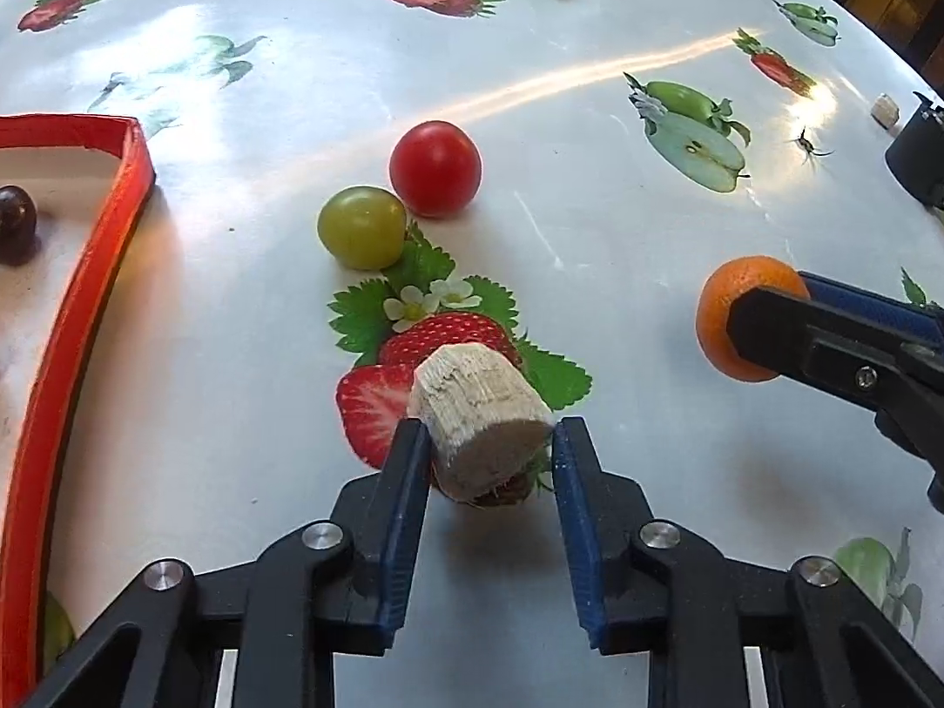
The breadth of the green tomato at (363, 225) is about 2.7 cm.
The straight-line distance between the green tomato at (363, 225) and the red-rimmed tray at (87, 170) is 11.8 cm.
